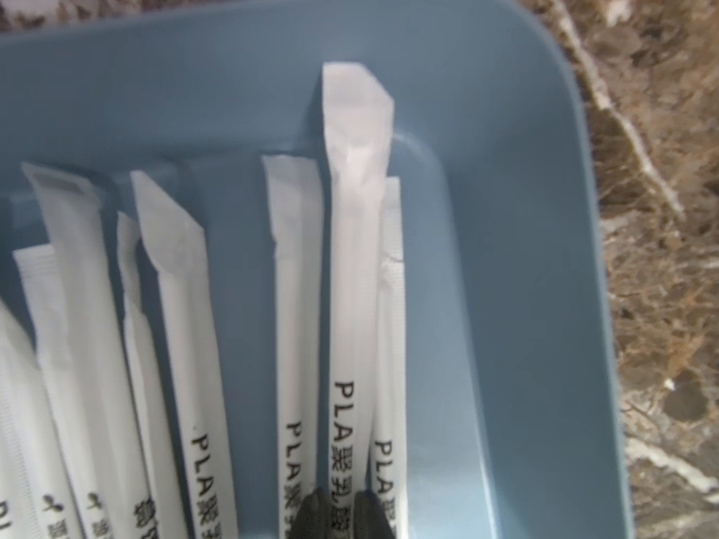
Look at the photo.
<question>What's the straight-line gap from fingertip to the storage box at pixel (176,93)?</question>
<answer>~99 mm</answer>
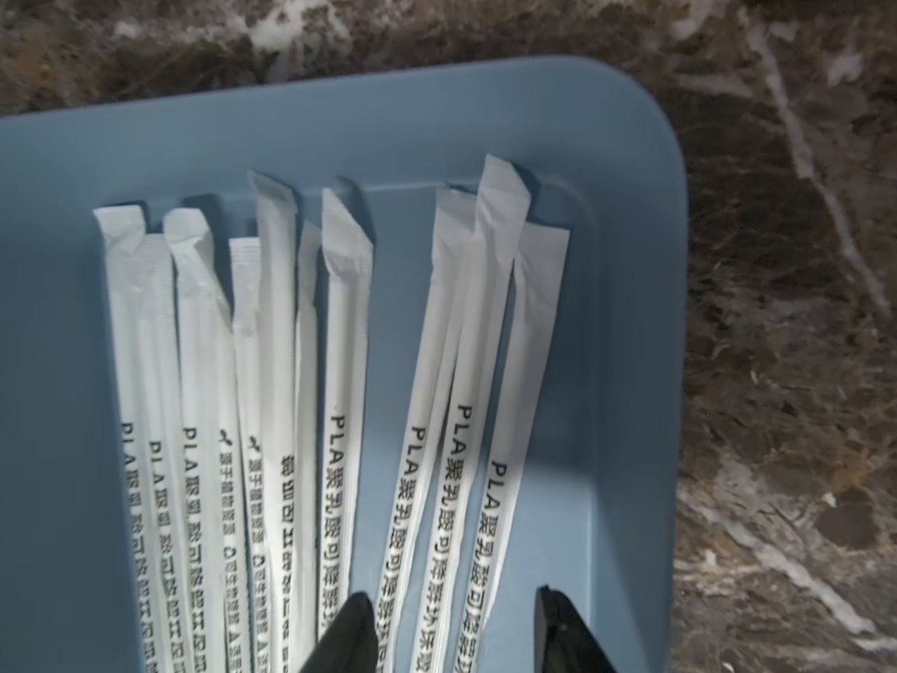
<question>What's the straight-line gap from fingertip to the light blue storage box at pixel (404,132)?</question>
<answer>~107 mm</answer>
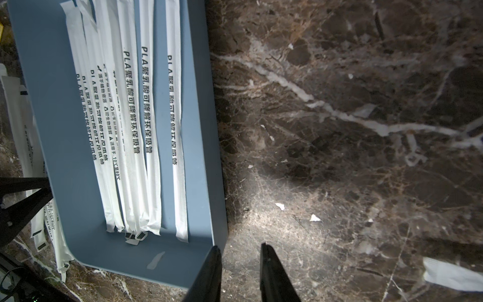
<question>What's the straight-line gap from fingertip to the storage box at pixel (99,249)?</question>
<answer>~197 mm</answer>
